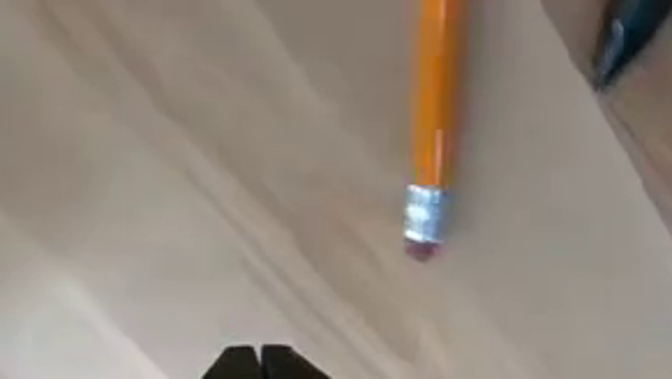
**Question:** Camera distance of the orange pencil at (437, 42)?
A. 1.9 cm
B. 14.8 cm
C. 7.5 cm
D. 3.8 cm
**Answer:** B. 14.8 cm

**Question:** Range to the spot at pixel (458, 5)?
A. 8.9 cm
B. 14.6 cm
C. 5.5 cm
D. 3.3 cm
**Answer:** B. 14.6 cm

**Question:** The spot at pixel (534, 257) nearer to the lens than the spot at pixel (363, 15)?
A. No
B. Yes
**Answer:** A. No

**Question:** depth of the spot at pixel (488, 107)
A. 7.5 cm
B. 16.1 cm
C. 73.4 cm
D. 34.4 cm
**Answer:** B. 16.1 cm

**Question:** what is distance of the spot at pixel (502, 82) to the camera
A. 9.4 cm
B. 5.6 cm
C. 15.7 cm
D. 26.5 cm
**Answer:** C. 15.7 cm

**Question:** Guess how far the spot at pixel (100, 82) is from the lens.
A. 4.3 cm
B. 16.7 cm
C. 8.4 cm
**Answer:** B. 16.7 cm

**Question:** Is the spot at pixel (493, 86) nearer than 20 cm to the camera or not?
A. No
B. Yes
**Answer:** B. Yes

**Question:** The spot at pixel (488, 107) is how far from the orange pencil at (437, 42)?
**Answer:** 2.0 cm

